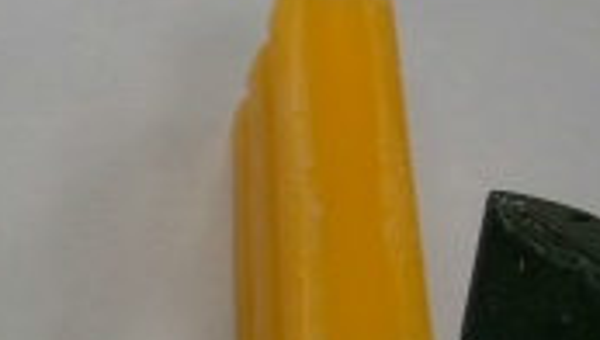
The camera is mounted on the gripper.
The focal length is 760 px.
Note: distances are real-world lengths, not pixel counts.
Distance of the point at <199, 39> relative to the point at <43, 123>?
6.2 cm.
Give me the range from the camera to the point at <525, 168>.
26.9 cm.
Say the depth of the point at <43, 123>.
23.6 cm.
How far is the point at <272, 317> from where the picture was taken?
17.8 cm.
